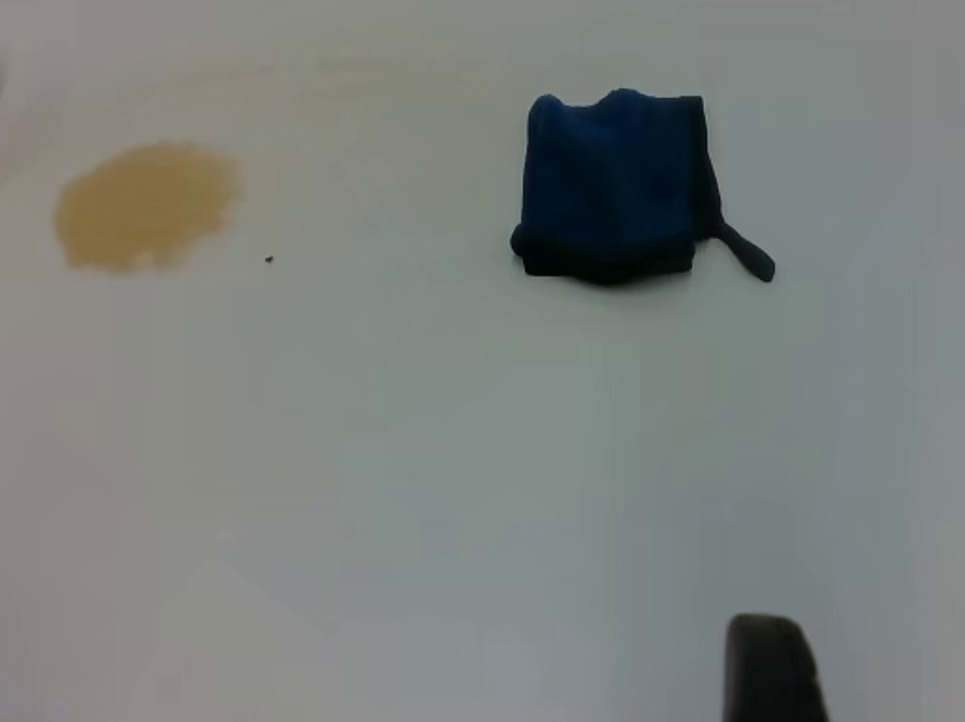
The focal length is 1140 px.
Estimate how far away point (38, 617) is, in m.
0.492
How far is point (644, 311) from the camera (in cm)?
57.7
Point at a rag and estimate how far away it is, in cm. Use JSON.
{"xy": [612, 185], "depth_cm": 58.5}
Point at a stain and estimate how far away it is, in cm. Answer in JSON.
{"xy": [145, 204], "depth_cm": 61.6}
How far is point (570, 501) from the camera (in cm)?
51.9
